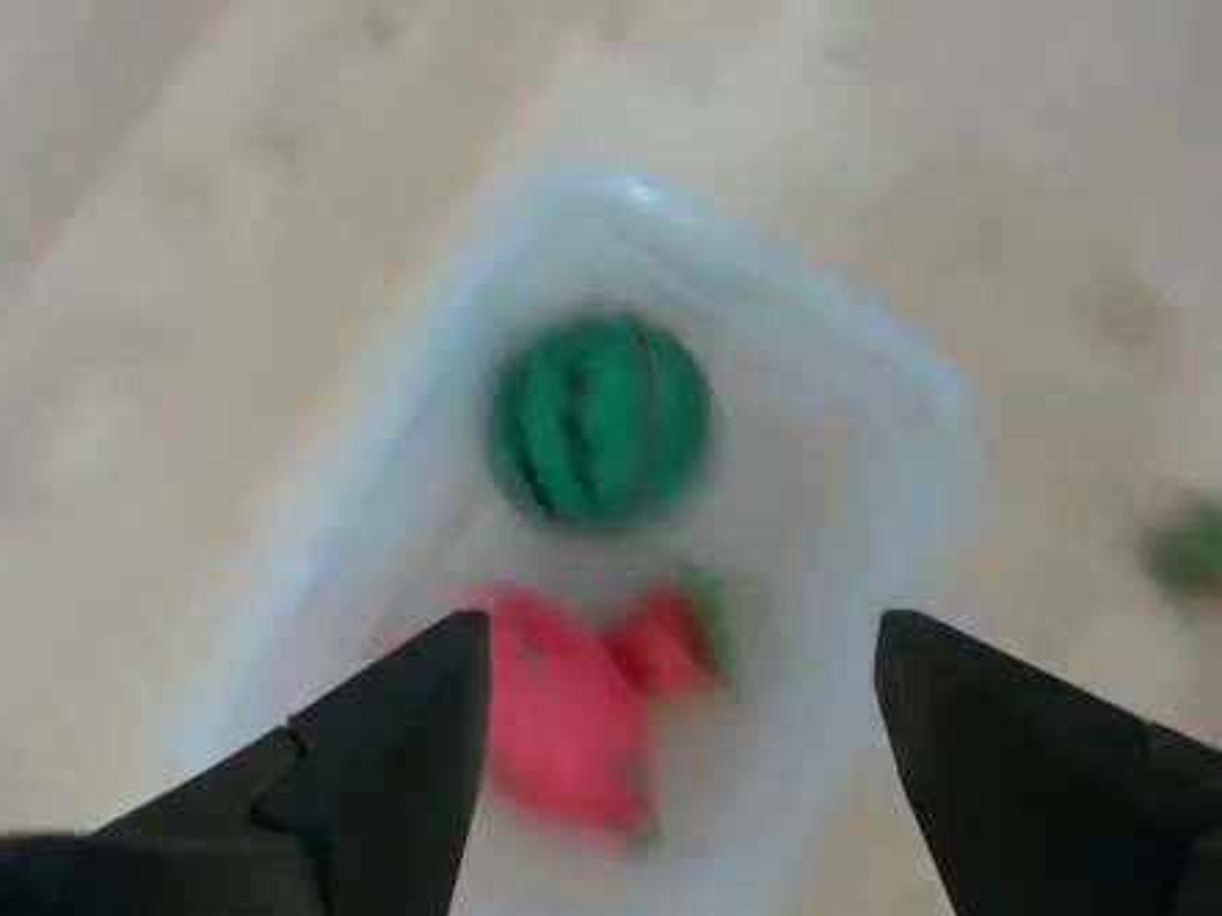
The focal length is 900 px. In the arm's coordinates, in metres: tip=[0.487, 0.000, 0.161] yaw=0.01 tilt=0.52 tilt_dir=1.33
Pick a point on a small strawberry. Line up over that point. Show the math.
Small strawberry: pixel (668, 638)
Where the gripper would land: (587, 648)
Offset right in the picture ≈ 0.022 m
Offset up in the picture ≈ 0.003 m
Picture right, in the arm's axes = (cos(yaw), sin(yaw)) = (cos(0.01), sin(0.01)) = (1.000, 0.010)
Picture up, in the arm's axes = (-sin(yaw), cos(yaw)) = (-0.010, 1.000)
Move = offset right × picture right + offset up × picture up = 0.022 × (1.000, 0.010) + 0.003 × (-0.010, 1.000) = (0.022, 0.003) m
Target = tip + move = (0.487, 0.000) + (0.022, 0.003) = (0.509, 0.003) m
Distance to move = √(0.022² + 0.003²) = 0.022 m
Lined up before moving (within 0.02 m)? 0.022 ≥ 0.02, so no
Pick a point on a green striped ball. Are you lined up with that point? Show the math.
Green striped ball: pixel (602, 420)
Where the gripper would land: (587, 648)
Offset right in the picture ≈ 0.001 m
Offset up in the picture ≈ 0.054 m
Picture right, in the arm's axes = (cos(yaw), sin(yaw)) = (cos(0.01), sin(0.01)) = (1.000, 0.010)
Picture up, in the arm's axes = (-sin(yaw), cos(yaw)) = (-0.010, 1.000)
Move = offset right × picture right + offset up × picture up = 0.001 × (1.000, 0.010) + 0.054 × (-0.010, 1.000) = (0.000, 0.054) m
Target = tip + move = (0.487, 0.000) + (0.000, 0.054) = (0.487, 0.054) m
Distance to move = √(0.000² + 0.054²) = 0.054 m
Lined up (within 0.02 m)? 0.054 ≥ 0.02, so no
